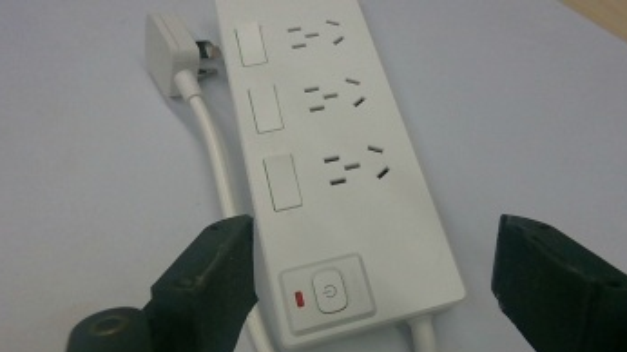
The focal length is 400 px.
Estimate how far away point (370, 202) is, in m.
0.191
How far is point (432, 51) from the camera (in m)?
0.259
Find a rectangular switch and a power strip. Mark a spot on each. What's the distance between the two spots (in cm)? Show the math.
Rectangular switch: at (278, 164), depth ≈ 19.6 cm
Power strip: at (361, 267), depth ≈ 17.9 cm
Difference across the image ≈ 6.4 cm
Depth difference = 19.6 - 17.9 = 1.7 cm
Total distance = √(difference across the image² + depth difference²) = √(6.4² + 1.7²) = 6.6 cm
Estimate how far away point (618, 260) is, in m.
0.213
